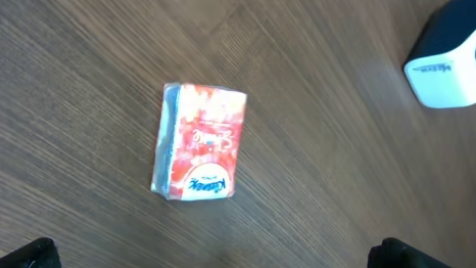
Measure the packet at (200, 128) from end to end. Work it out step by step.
Actual span ~ 7.3 cm
Edge pixels: (191, 200), (206, 86)
Span in the image = sqrt((206 - 191)**2 + (200 - 86)**2) = 115 px
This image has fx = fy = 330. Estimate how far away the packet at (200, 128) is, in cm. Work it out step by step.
Distance = focal length * actual span / span in the image = 330 * 7.3 / 115 = 20.9 cm
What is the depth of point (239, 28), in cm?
25.0
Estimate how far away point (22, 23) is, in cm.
17.4
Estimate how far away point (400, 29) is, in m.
0.37
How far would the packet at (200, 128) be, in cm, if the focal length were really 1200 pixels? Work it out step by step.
Distance = focal length * actual span / span in the image = 1200 * 7.3 / 115 = 76.2 cm
